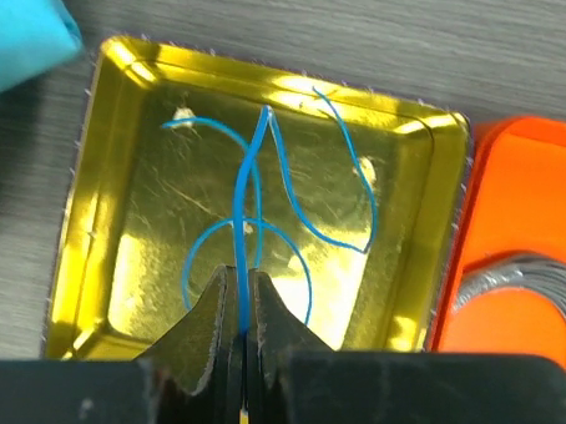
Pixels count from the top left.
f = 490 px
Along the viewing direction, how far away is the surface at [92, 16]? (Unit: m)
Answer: 0.252
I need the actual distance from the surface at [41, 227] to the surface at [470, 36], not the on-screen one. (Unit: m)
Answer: 0.254
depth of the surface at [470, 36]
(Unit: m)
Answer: 0.271
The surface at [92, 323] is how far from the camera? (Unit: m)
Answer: 0.255
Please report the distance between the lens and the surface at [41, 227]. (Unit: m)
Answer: 0.258
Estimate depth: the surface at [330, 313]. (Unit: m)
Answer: 0.273
